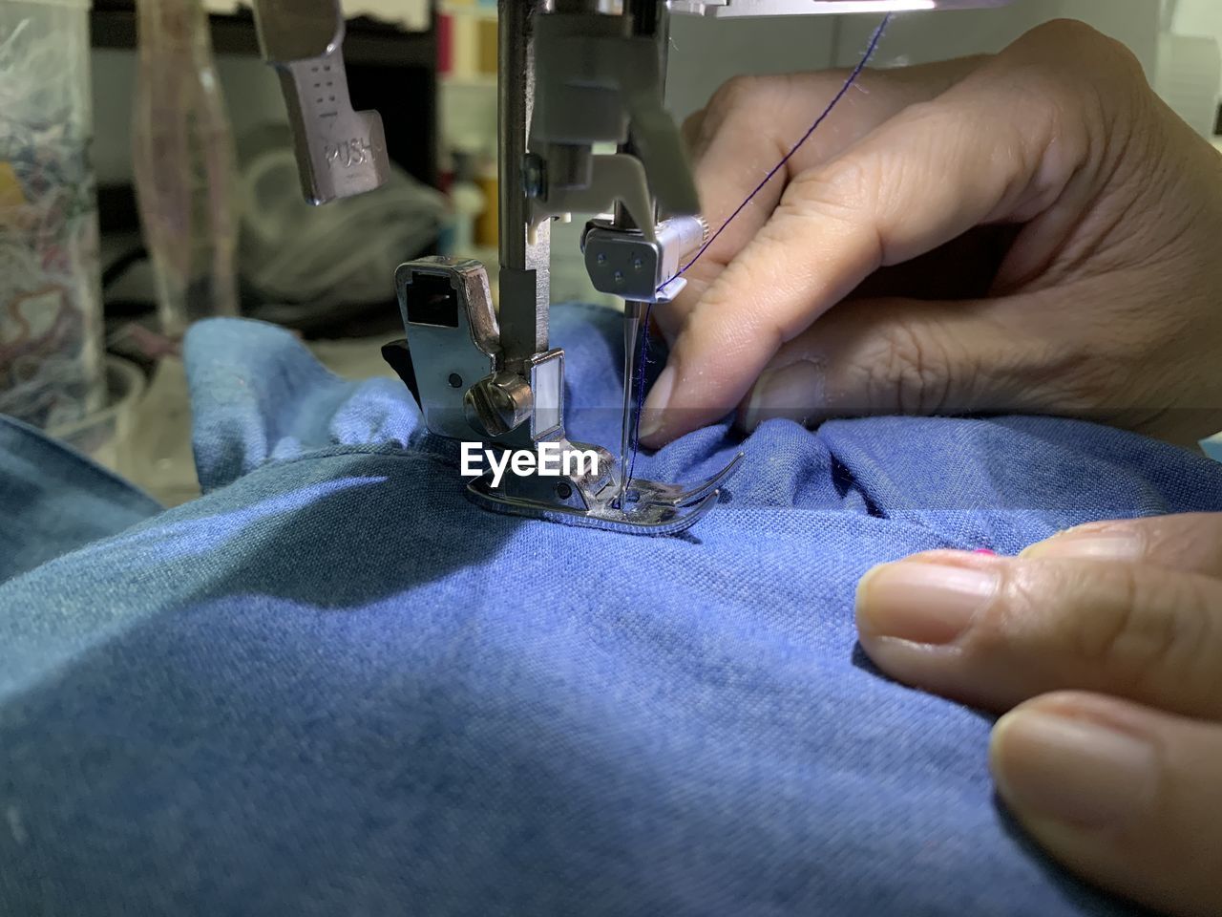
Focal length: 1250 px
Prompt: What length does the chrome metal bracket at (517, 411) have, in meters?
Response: The estimate for the length of the chrome metal bracket at (517, 411) is 0.043 meters.

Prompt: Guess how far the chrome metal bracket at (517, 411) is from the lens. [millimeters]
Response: The camera is separated from the chrome metal bracket at (517, 411) by 140 millimeters.

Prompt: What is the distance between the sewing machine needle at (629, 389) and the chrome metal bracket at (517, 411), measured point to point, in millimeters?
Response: The Euclidean distance from the sewing machine needle at (629, 389) to the chrome metal bracket at (517, 411) measures 14 millimeters.

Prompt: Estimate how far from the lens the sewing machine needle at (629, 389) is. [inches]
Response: From the lens, the sewing machine needle at (629, 389) is about 5.7 inches away.

